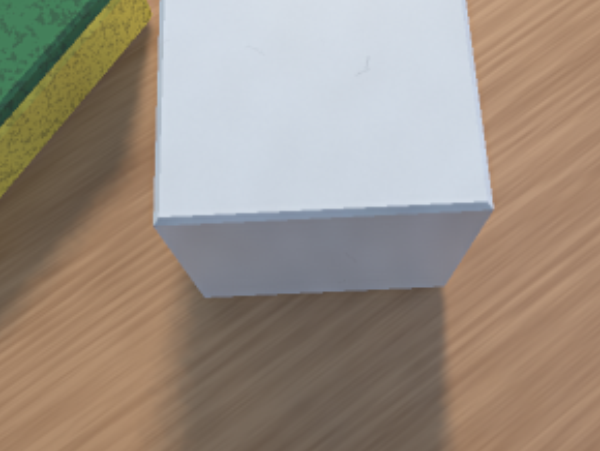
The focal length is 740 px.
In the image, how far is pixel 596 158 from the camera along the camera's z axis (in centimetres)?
18.5

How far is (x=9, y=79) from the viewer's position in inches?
6.62

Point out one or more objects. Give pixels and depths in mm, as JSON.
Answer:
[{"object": "block", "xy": [317, 114], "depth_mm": 128}]

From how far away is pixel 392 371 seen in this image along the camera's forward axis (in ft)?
0.559

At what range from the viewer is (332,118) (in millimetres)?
128

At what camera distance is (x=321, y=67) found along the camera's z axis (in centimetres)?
13.1

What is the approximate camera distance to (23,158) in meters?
0.185
